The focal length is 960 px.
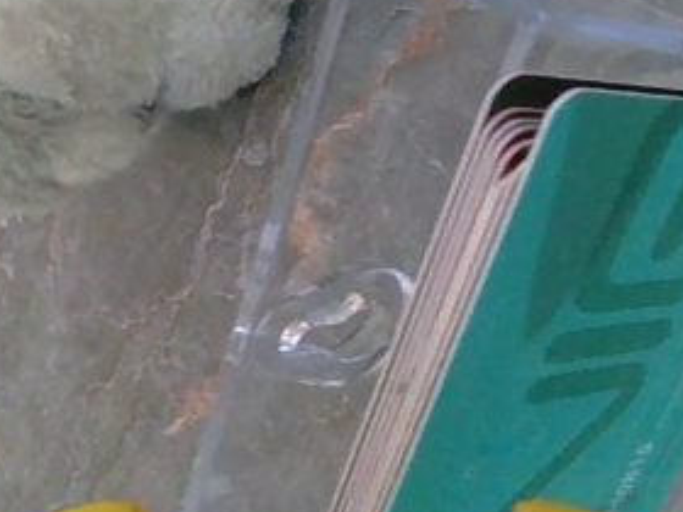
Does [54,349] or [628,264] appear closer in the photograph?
[628,264]

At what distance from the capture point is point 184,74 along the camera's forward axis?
8.79 inches

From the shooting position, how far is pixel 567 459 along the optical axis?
11.3 cm

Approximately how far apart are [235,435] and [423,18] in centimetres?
13.7

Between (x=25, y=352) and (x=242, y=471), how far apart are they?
13.4cm

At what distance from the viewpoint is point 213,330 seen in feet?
0.934

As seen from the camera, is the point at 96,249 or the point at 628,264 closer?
the point at 628,264

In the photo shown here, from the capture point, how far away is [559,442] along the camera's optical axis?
0.109m

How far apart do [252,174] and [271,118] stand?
0.018 m

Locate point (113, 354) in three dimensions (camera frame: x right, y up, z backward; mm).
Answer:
(-78, -33, -327)

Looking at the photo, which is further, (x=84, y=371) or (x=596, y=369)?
(x=84, y=371)

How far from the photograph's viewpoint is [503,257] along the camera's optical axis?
8.4 cm

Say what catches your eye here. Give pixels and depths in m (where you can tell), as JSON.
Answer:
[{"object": "clear plastic case", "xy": [323, 201]}, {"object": "credit cards", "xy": [611, 347], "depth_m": 0.105}]

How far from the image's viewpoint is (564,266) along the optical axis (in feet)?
0.297

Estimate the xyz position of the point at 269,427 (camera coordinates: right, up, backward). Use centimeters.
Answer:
(-2.0, -4.8, -27.3)

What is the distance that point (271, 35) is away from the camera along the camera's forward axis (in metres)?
0.230

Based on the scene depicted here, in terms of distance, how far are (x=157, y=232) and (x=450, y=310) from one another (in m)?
0.223

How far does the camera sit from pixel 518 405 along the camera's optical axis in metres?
0.100
